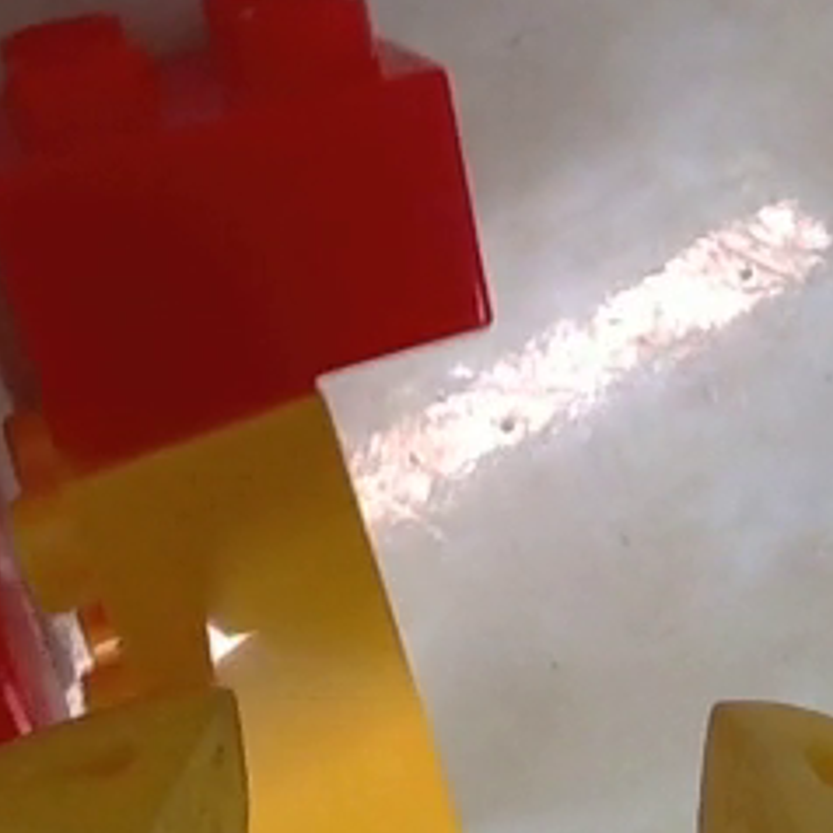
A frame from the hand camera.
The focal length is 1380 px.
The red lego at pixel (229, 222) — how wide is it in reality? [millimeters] Approximately 31 mm
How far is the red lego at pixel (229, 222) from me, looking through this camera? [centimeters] Approximately 9.1 cm
